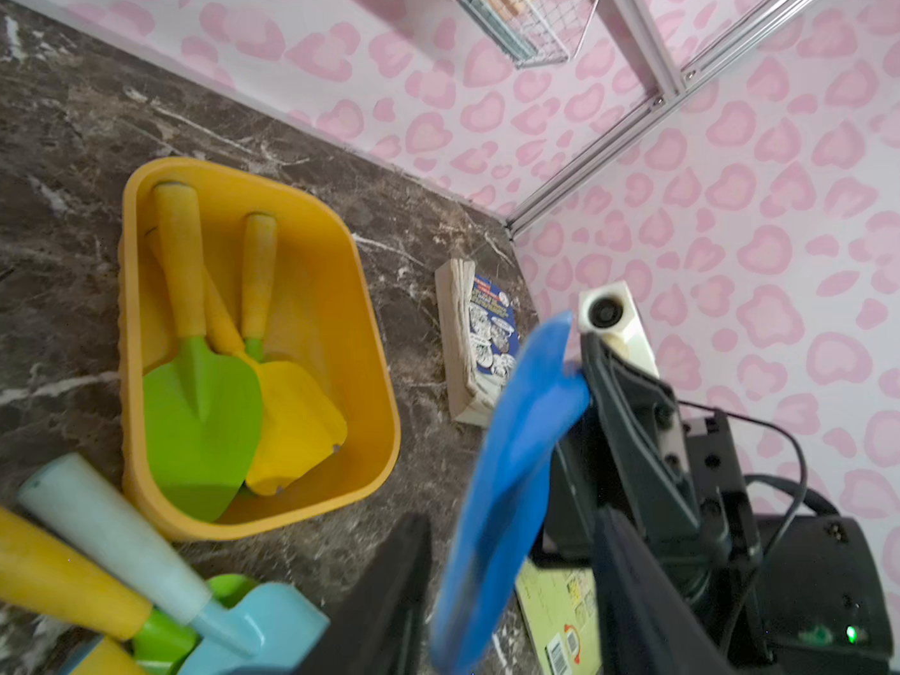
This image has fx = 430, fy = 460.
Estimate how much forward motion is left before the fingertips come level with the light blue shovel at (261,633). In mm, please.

Roughly 75 mm.

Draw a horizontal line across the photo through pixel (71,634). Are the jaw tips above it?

Yes.

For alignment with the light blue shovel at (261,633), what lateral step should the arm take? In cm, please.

14.6 cm left.

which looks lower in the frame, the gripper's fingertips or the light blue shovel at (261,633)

The light blue shovel at (261,633).

